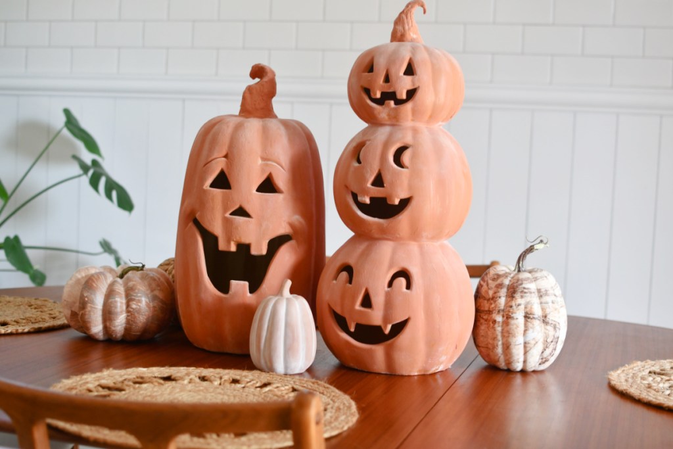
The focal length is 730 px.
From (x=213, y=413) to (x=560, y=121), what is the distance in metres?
2.11

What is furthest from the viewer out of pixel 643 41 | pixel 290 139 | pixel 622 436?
pixel 643 41

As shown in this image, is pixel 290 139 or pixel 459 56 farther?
pixel 459 56

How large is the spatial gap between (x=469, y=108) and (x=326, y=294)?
5.05 feet

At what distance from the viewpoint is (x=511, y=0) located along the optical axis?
245 cm

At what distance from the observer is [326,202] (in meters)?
2.63

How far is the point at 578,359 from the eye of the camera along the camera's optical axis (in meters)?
1.24

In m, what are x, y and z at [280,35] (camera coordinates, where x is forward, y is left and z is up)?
(2.60, 0.20, 0.67)

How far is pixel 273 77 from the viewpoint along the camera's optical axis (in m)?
1.25

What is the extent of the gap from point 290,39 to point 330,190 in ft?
1.82

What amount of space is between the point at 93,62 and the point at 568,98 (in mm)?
1717

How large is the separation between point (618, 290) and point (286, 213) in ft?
5.42

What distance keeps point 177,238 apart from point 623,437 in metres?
0.76

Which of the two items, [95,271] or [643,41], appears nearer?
[95,271]

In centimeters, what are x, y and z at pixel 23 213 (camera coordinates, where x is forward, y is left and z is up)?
(280, 120, 4)

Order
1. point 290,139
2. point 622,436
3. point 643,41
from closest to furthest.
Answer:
1. point 622,436
2. point 290,139
3. point 643,41

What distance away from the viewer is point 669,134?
94.4 inches

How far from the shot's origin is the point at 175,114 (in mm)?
2697

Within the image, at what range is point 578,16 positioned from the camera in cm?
242

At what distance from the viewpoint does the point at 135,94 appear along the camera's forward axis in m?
2.71

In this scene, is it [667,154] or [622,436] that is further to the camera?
[667,154]

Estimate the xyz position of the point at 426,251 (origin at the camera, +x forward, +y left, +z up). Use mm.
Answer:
(1094, -135, -40)

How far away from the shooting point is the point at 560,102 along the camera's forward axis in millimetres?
2432
